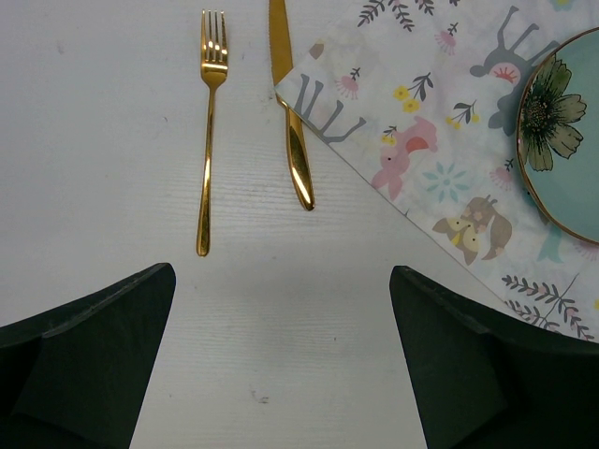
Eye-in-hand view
<question>Is it true that the plate at (558,114) is anywhere but the left half of the image?</question>
<answer>yes</answer>
<question>Suppose someone pokes the plate at (558,114) so it slides right in the picture; does it go toward the centre or away from the centre of the frame?</question>
<answer>away from the centre</answer>
